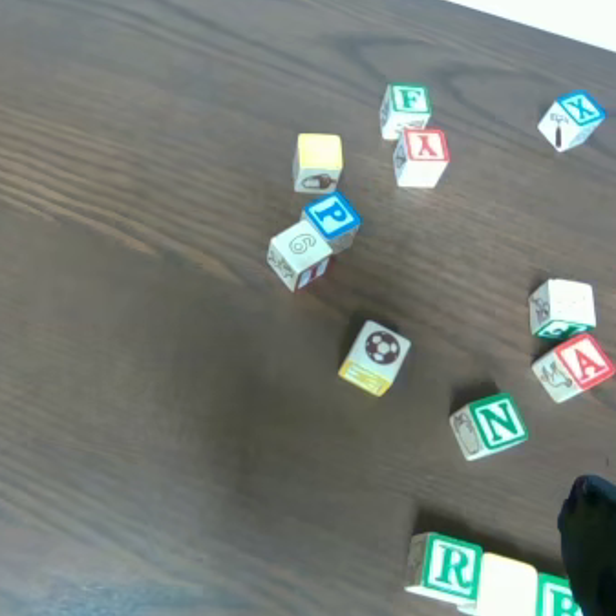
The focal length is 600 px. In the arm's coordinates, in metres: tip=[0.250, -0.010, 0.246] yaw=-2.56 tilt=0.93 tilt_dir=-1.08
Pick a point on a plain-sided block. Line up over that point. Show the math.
Plain-sided block: at (560, 300)
Spot straight below the gripper: (209, 574)
Offset right in the picture ≈ 0.217 m
Offset up in the picture ≈ 0.161 m
Picture right, in the arm's axes = (cos(yaw), sin(yaw)) = (cos(-2.56), sin(-2.56)) = (-0.836, -0.549)
Picture up, in the arm's axes = (-sin(yaw), cos(yaw)) = (0.549, -0.836)
Move = offset right × picture right + offset up × picture up = 0.217 × (-0.836, -0.549) + 0.161 × (0.549, -0.836) = (-0.093, -0.254) m
Target = tip + move = (0.250, -0.010) + (-0.093, -0.254) = (0.157, -0.264) m
Distance to move = √((-0.093)² + (-0.254)²) = 0.270 m
Lined up before moving (within 0.02 m)? 0.270 ≥ 0.02, so no
